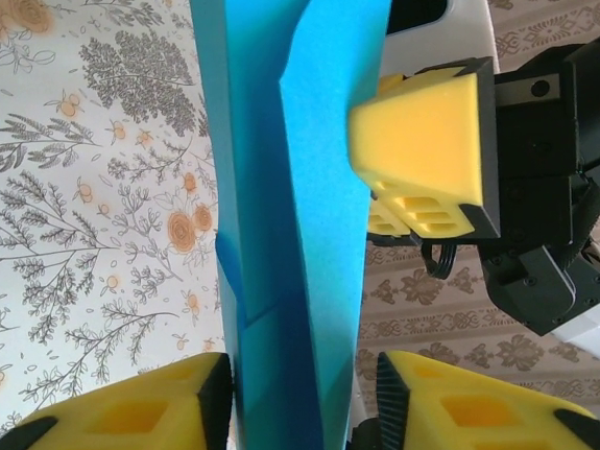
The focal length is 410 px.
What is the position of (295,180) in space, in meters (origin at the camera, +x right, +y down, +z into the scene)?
(-0.001, -0.008, 0.075)

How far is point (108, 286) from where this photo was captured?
11.58 inches

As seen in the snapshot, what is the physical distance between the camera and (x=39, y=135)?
26.5cm

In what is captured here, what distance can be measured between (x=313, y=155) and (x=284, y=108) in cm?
1.2

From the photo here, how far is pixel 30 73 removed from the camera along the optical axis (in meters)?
0.27

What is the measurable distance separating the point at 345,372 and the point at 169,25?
1.466ft

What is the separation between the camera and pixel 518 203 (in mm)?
148

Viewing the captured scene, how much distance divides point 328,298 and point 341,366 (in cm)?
1.6

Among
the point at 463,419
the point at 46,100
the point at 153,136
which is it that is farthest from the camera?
the point at 153,136

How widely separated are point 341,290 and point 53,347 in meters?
0.24

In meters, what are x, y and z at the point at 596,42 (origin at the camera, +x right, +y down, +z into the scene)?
(0.144, -0.089, 0.196)

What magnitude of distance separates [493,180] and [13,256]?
25.5cm

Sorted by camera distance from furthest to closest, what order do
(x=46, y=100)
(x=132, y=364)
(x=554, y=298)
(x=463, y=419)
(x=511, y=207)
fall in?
(x=132, y=364)
(x=46, y=100)
(x=554, y=298)
(x=511, y=207)
(x=463, y=419)

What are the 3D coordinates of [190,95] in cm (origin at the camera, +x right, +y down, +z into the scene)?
(-12.1, -14.2, 44.3)

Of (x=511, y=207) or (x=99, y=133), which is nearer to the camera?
(x=511, y=207)

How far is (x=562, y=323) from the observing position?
10.20 inches

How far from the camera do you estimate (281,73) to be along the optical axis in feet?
0.23

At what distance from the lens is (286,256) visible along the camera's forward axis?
7.7 cm

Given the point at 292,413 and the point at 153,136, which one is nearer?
the point at 292,413

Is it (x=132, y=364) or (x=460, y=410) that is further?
(x=132, y=364)

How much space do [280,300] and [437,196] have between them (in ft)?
0.17

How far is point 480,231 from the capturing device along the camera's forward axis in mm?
128

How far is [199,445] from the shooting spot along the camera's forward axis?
6.9 centimetres
